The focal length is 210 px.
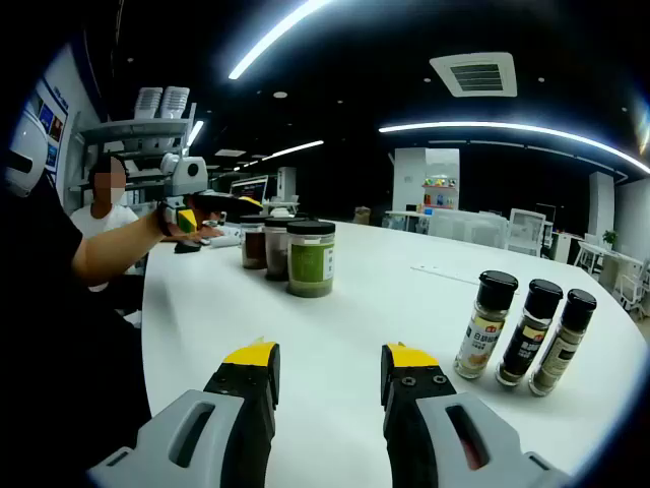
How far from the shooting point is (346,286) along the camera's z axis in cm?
41.1

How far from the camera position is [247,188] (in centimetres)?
91.8

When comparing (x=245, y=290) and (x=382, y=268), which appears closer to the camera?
(x=245, y=290)

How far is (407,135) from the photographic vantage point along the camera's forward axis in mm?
4567

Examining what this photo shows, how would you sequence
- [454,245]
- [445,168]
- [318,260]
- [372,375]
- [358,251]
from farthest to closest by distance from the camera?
[445,168] → [454,245] → [358,251] → [318,260] → [372,375]

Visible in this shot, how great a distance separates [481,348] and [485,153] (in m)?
5.183

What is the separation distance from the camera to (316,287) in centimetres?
35.1

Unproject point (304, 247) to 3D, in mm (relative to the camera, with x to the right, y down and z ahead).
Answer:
(-40, 3, 340)

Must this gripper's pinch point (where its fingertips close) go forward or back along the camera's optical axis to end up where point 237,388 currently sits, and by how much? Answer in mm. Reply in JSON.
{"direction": "back", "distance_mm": 63}

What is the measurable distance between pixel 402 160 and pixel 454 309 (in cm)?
579.9

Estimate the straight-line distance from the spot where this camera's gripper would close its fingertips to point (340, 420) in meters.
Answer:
0.084

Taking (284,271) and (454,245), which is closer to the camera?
(284,271)

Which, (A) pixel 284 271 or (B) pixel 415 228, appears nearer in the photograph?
(A) pixel 284 271

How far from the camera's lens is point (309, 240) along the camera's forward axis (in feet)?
1.108

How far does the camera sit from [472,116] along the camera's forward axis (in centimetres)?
243.9

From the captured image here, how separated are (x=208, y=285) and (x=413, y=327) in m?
0.373

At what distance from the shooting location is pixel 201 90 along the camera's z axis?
2.197 m

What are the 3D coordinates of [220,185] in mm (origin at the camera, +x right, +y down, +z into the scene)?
(-2965, -1646, 5187)

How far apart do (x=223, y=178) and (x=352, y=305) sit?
19.761 feet

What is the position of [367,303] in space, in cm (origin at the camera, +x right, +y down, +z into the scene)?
(6.2, 9.4, 33.9)

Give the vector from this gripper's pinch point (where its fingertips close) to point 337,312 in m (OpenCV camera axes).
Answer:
(0.001, 0.045, 0.183)

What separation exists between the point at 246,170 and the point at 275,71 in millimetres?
3712

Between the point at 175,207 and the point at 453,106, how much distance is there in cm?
364.4

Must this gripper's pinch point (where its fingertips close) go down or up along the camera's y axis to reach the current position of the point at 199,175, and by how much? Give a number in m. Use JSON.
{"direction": "up", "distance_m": 0.181}

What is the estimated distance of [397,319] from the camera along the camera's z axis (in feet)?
0.944

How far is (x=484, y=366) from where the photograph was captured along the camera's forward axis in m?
0.149

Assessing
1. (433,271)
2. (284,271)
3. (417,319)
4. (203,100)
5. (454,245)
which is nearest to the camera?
(417,319)
